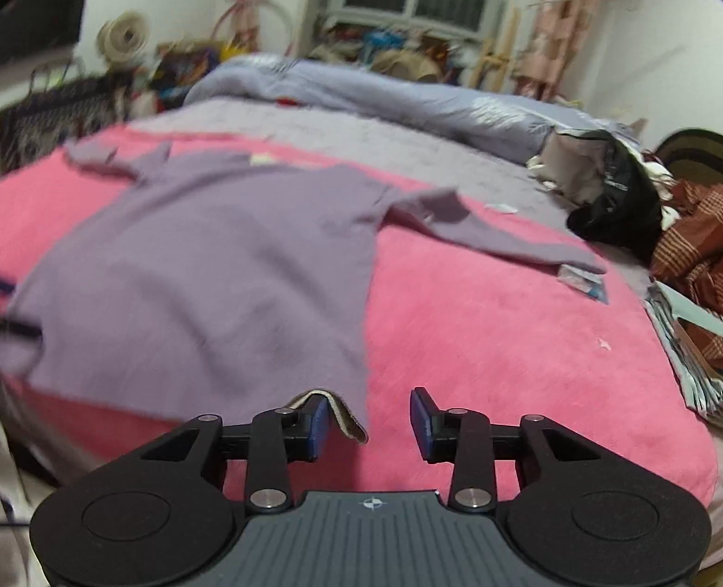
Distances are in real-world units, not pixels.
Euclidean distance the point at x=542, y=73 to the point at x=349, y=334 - 93 inches
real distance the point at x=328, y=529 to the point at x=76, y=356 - 10 inches
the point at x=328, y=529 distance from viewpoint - 2 inches
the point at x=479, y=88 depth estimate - 82 inches
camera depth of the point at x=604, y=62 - 64 inches
